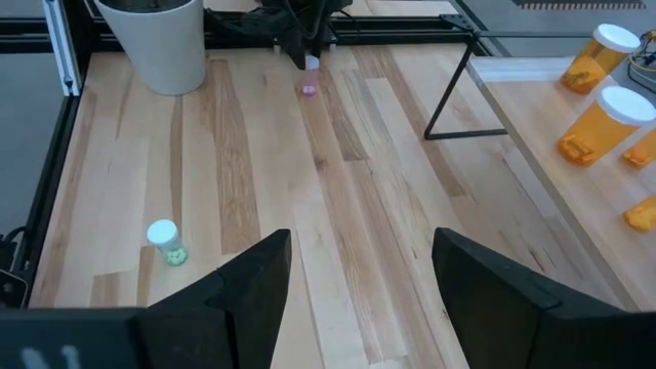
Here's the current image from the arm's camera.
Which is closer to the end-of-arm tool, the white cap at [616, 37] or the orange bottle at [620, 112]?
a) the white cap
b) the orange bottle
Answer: b)
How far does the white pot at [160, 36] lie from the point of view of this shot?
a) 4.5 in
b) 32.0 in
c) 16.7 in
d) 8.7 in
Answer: c)
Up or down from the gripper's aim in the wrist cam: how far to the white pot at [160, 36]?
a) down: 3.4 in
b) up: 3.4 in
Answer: b)
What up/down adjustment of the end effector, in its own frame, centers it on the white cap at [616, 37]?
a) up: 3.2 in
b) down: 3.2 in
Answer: a)
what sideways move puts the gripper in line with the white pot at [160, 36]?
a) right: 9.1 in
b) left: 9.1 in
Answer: b)
